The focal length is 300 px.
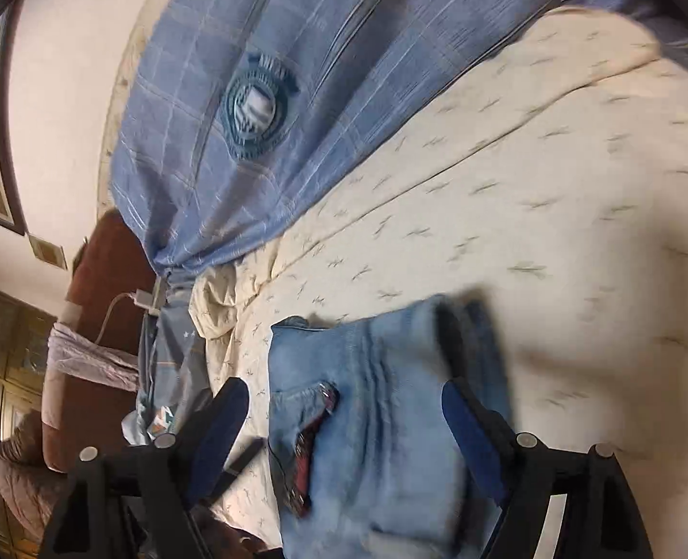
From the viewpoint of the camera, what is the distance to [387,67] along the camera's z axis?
279 mm

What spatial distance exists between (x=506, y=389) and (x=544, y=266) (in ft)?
0.252

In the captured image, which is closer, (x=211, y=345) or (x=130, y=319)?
(x=211, y=345)

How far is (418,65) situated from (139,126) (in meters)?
0.507

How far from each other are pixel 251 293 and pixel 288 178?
21.4 centimetres

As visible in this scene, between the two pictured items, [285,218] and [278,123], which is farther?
[285,218]

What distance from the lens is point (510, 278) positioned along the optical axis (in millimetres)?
166

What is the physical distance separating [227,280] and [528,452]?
1.890ft

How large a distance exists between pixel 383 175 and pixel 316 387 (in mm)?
226

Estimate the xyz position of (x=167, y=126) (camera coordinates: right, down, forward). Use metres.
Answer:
(-0.316, -0.281, 0.413)

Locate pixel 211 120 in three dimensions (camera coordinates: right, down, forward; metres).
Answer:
(-0.213, -0.262, 0.397)

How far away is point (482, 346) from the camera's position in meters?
0.156

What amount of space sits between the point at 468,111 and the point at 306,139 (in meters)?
0.223

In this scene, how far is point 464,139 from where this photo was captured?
0.227 meters

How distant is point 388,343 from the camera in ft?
0.543

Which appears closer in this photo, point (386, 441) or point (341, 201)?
point (386, 441)

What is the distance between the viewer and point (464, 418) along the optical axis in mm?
86

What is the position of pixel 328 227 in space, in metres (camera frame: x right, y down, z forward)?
(-0.019, -0.066, 0.368)

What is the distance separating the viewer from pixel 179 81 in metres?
0.347

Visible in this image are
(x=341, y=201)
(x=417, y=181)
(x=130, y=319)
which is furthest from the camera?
(x=130, y=319)

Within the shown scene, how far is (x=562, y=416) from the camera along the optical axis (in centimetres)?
11.3

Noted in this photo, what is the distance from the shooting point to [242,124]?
0.375 metres

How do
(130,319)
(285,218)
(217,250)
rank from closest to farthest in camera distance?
1. (285,218)
2. (217,250)
3. (130,319)
